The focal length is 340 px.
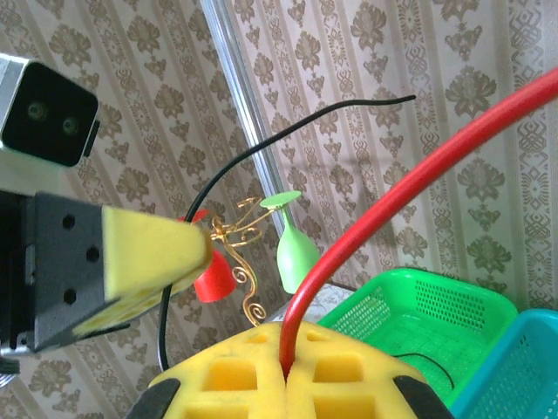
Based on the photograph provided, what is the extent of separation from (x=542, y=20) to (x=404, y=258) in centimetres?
45.4

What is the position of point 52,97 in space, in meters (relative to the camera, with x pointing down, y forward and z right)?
(-0.052, 0.156, -0.106)

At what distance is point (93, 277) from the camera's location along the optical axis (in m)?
0.121

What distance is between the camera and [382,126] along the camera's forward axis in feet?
2.008

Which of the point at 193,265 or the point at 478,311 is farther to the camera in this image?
the point at 478,311

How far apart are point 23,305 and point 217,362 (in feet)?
0.359

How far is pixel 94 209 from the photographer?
12.6cm

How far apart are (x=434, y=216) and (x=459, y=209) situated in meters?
0.050

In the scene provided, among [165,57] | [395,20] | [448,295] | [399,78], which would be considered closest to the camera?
[395,20]

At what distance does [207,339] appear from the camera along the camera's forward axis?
2.719 ft

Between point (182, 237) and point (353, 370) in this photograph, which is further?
point (182, 237)

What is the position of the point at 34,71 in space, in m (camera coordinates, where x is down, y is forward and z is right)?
(-0.060, 0.146, -0.107)

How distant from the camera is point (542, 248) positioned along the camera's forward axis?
19.80 inches

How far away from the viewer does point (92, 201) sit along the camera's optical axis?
25.60 inches

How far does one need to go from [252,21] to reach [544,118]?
22.61 inches

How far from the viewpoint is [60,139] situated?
16.4 cm

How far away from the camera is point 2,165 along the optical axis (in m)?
0.155

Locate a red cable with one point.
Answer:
(392, 199)
